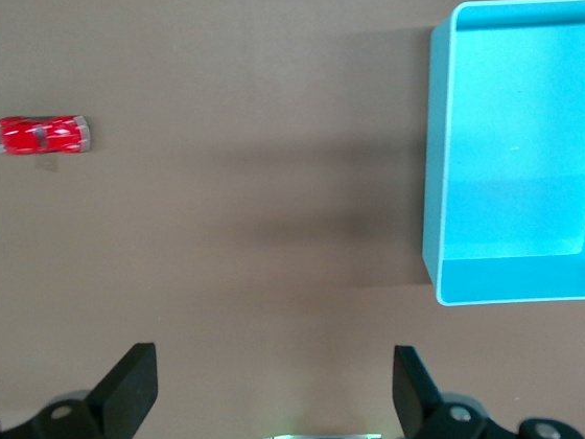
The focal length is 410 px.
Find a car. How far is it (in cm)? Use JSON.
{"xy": [14, 134], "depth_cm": 48.6}
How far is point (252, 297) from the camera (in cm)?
57.9
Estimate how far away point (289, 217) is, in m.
0.541
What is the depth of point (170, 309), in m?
0.587
